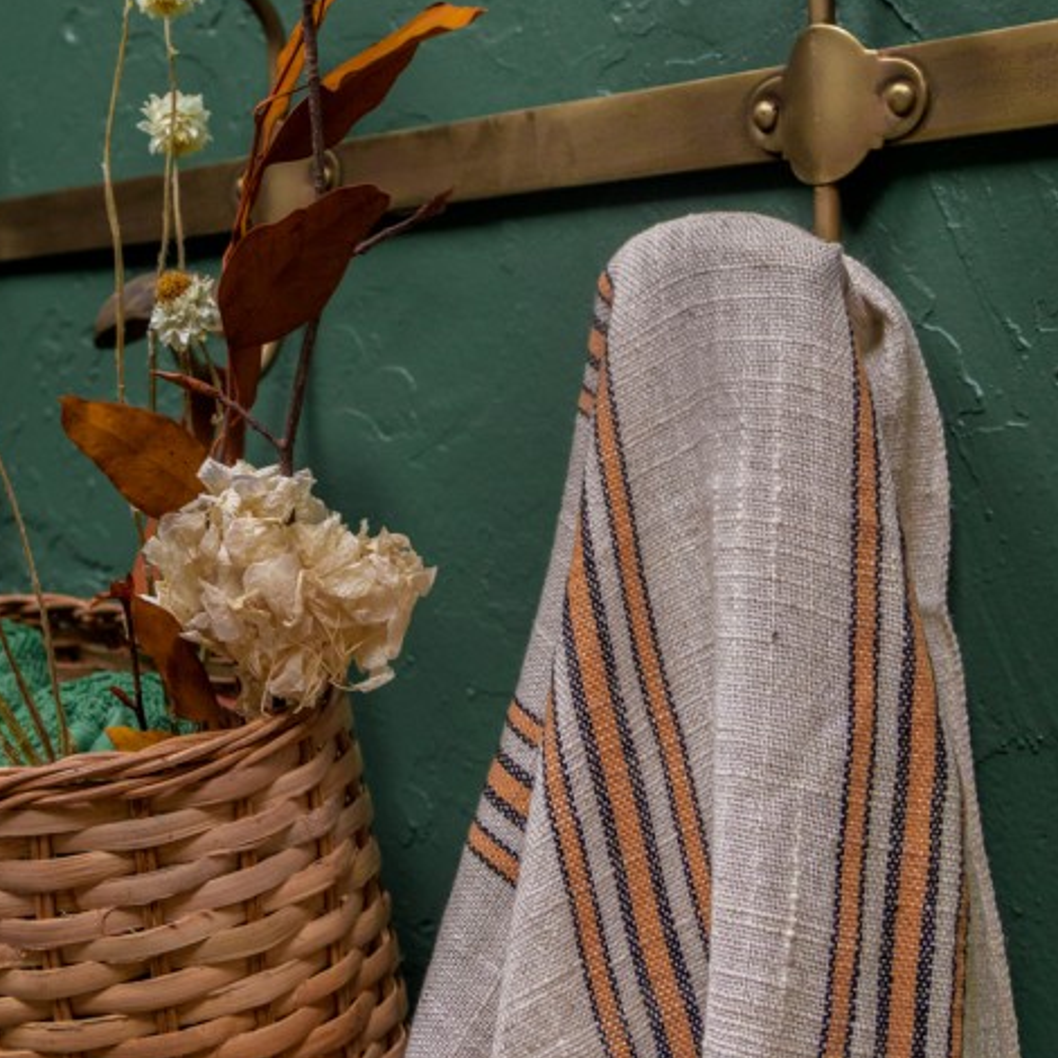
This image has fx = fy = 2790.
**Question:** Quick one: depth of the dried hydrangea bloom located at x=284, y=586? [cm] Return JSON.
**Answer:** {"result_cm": 74.3}

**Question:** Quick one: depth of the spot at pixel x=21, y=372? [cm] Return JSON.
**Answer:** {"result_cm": 108.3}

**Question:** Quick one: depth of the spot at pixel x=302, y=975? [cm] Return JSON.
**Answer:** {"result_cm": 77.6}

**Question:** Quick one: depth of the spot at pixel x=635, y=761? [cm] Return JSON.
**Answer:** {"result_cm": 72.6}

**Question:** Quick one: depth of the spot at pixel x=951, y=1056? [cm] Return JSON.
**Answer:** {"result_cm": 68.8}

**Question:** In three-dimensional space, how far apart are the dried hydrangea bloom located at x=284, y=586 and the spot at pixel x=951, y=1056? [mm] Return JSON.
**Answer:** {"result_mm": 207}

